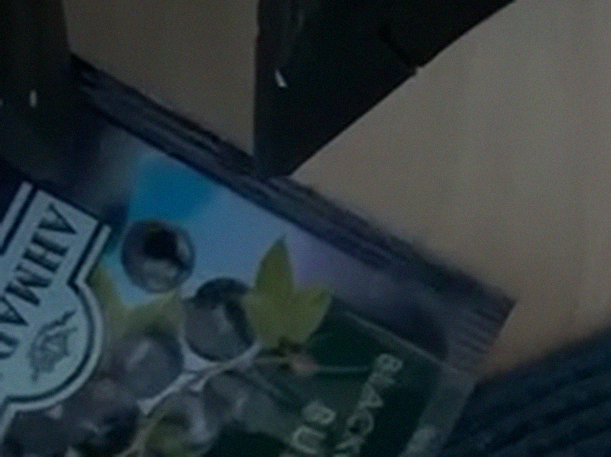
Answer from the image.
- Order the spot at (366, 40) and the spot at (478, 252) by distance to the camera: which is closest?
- The spot at (366, 40) is in front.
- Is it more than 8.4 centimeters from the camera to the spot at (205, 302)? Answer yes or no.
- yes
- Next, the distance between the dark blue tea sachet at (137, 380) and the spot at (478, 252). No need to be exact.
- Straight line: 5 centimeters.
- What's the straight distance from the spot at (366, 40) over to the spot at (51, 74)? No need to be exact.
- roughly 4 centimeters
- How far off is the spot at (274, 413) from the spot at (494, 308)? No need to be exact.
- roughly 3 centimeters
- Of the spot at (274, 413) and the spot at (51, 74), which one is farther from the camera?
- The spot at (274, 413), it's more distant.
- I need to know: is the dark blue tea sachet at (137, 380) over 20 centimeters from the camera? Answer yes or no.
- no
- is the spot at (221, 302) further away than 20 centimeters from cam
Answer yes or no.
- no
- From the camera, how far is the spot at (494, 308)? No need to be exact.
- Around 13 centimeters.
